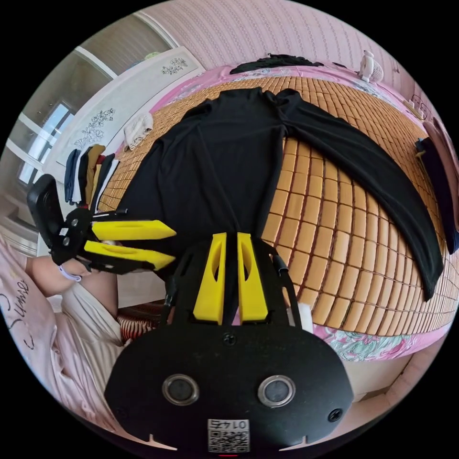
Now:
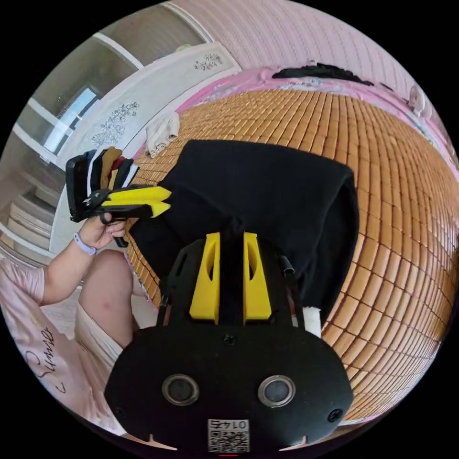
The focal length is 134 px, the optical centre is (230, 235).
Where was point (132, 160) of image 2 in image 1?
[113, 155]
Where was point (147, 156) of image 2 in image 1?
[127, 151]
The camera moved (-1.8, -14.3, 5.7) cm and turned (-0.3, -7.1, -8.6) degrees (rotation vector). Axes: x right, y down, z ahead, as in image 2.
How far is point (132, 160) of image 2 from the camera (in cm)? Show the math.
In image 1: (113, 155)
Lens distortion: too large to triangulate
Depth ~ 43.7 cm
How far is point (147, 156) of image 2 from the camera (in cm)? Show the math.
In image 1: (127, 151)
Lens distortion: too large to triangulate
Depth ~ 49.7 cm
